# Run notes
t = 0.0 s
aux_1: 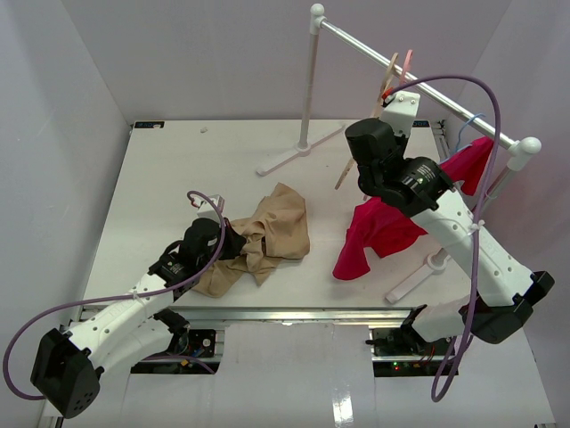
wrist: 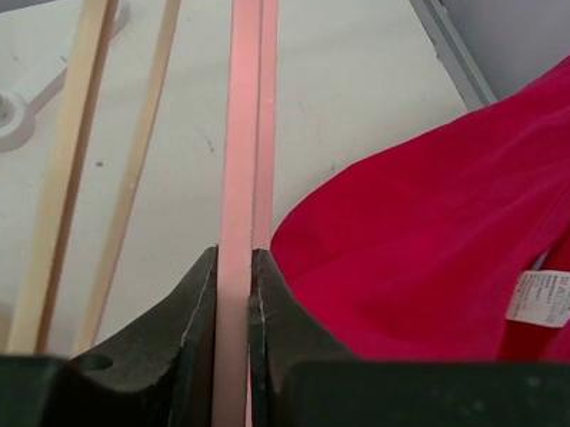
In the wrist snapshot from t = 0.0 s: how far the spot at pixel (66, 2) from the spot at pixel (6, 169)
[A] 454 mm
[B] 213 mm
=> B
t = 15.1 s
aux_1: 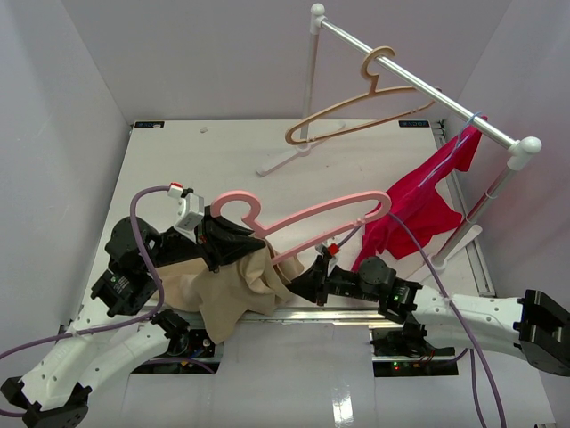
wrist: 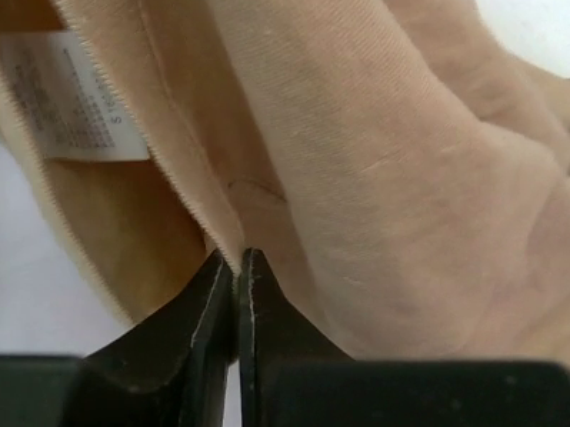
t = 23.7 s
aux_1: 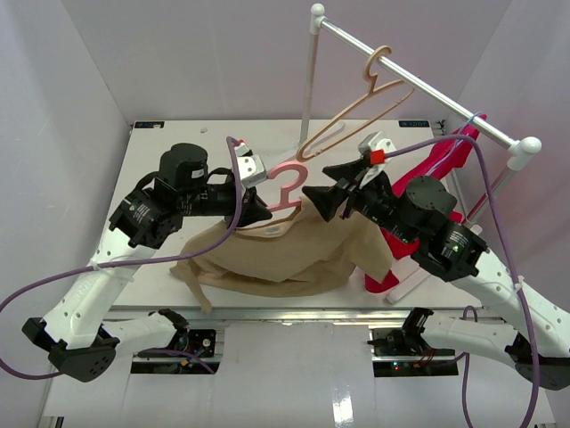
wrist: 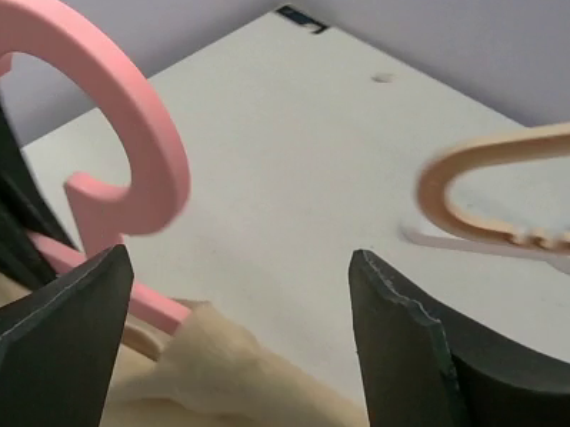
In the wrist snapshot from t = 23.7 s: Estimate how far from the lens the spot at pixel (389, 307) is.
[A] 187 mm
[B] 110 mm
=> B
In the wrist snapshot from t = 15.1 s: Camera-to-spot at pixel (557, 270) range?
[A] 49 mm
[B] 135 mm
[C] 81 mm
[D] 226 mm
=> D
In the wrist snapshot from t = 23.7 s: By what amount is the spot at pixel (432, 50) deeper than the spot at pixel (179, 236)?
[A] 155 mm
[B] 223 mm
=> A
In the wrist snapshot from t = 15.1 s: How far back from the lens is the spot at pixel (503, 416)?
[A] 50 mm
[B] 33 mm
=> B
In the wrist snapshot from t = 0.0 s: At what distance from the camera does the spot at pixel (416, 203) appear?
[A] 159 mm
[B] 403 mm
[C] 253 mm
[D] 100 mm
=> B
